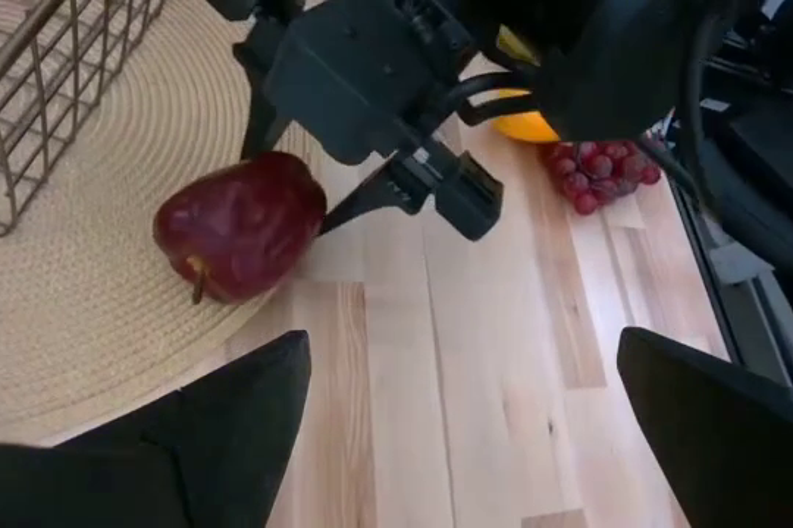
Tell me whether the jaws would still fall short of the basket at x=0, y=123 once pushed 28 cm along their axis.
No.
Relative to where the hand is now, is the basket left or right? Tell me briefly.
I'm going with left.
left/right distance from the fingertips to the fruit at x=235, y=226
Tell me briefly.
9.7 cm left.
